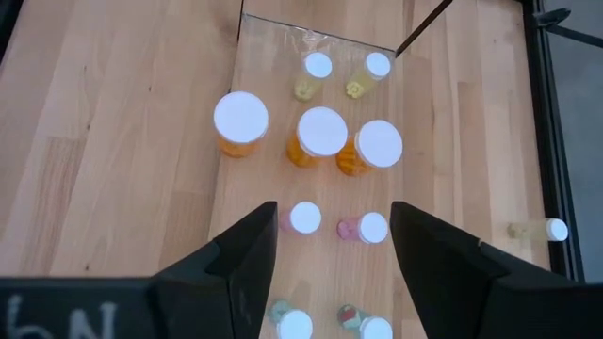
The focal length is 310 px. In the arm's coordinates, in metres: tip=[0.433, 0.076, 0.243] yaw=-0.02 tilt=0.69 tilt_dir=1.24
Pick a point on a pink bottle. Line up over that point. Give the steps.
Pink bottle: pixel (363, 229)
Where the gripper would land: (255, 247)
Offset right in the picture ≈ 0.081 m
Offset up in the picture ≈ 0.012 m
Picture right, in the arm's axes = (cos(yaw), sin(yaw)) = (cos(-0.02), sin(-0.02)) = (1.000, -0.020)
Picture up, in the arm's axes = (-sin(yaw), cos(yaw)) = (0.020, 1.000)
Move = offset right × picture right + offset up × picture up = 0.081 × (1.000, -0.020) + 0.012 × (0.020, 1.000) = (0.081, 0.010) m
Goal = tip + move = (0.433, 0.076) + (0.081, 0.010) = (0.514, 0.086) m
Length of the move = √(0.081² + 0.010²) = 0.082 m
Lined up to begin with (within 0.02 m)? 0.082 ≥ 0.02, so no
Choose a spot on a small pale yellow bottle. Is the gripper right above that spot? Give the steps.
Small pale yellow bottle: pixel (375, 69)
Where the gripper would land: (255, 247)
Offset right in the picture ≈ 0.100 m
Offset up in the picture ≈ 0.169 m
Picture right, in the arm's axes = (cos(yaw), sin(yaw)) = (cos(-0.02), sin(-0.02)) = (1.000, -0.020)
Picture up, in the arm's axes = (-sin(yaw), cos(yaw)) = (0.020, 1.000)
Move = offset right × picture right + offset up × picture up = 0.100 × (1.000, -0.020) + 0.169 × (0.020, 1.000) = (0.103, 0.167) m
Goal = tip + move = (0.433, 0.076) + (0.103, 0.167) = (0.536, 0.243) m
Length of the move = √(0.103² + 0.167²) = 0.196 m
Lined up (within 0.02 m)? 0.196 ≥ 0.02, so no
